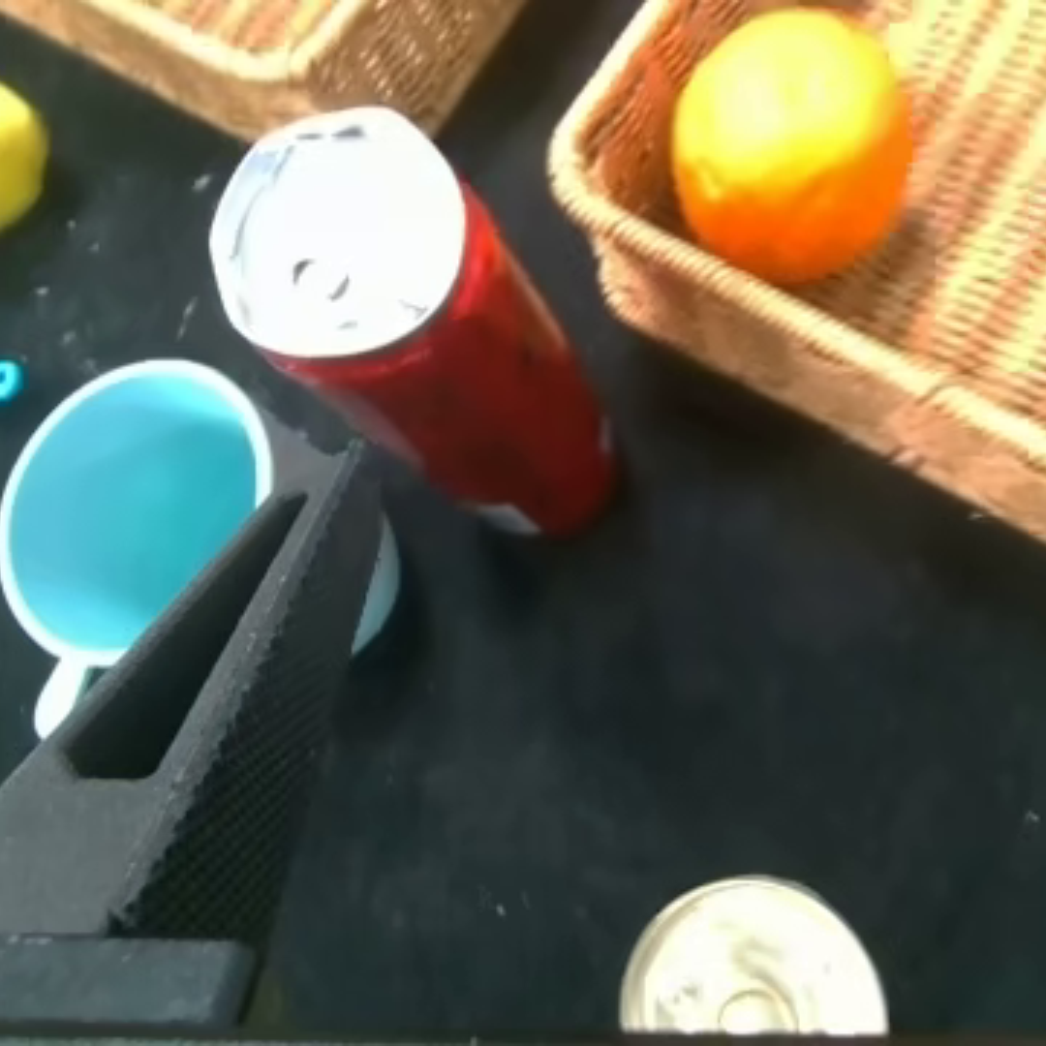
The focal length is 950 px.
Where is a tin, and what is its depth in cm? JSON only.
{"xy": [742, 977], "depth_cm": 23.7}
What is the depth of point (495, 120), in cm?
36.2
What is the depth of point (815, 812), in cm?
27.9
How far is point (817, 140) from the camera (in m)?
0.25
